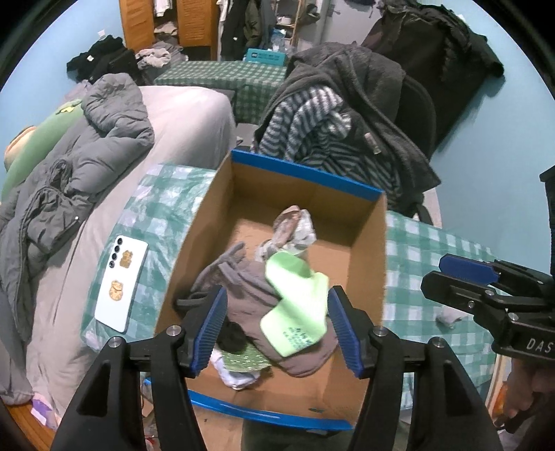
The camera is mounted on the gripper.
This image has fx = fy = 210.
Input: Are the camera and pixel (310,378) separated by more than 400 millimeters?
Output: no
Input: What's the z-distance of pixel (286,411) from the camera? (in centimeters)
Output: 18.0 centimeters
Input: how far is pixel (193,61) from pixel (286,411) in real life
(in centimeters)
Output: 224.2 centimeters
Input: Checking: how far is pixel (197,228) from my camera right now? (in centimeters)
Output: 24.2 centimeters
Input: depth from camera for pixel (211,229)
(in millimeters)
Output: 287 millimeters
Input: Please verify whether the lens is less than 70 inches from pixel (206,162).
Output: yes
